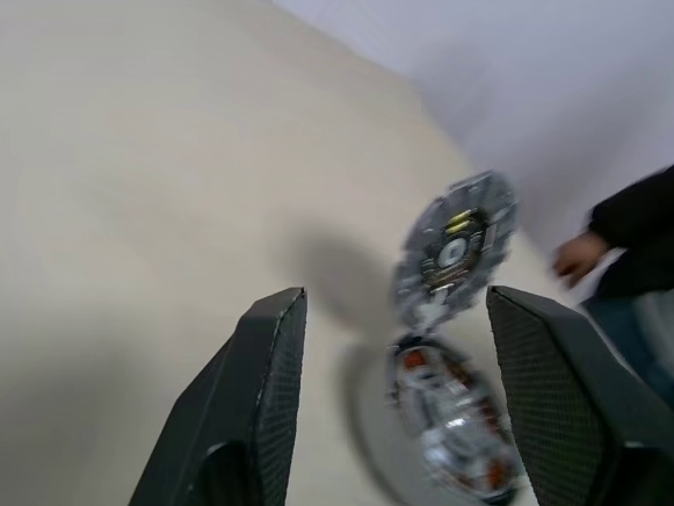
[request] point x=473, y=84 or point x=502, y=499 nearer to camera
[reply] point x=502, y=499
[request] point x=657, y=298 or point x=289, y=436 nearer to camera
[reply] point x=289, y=436
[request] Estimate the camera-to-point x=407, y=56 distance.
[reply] 822 millimeters
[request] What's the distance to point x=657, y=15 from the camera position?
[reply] 854 millimeters
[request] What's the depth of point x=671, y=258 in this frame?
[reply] 896 millimeters
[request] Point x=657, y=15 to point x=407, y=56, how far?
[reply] 494 millimeters
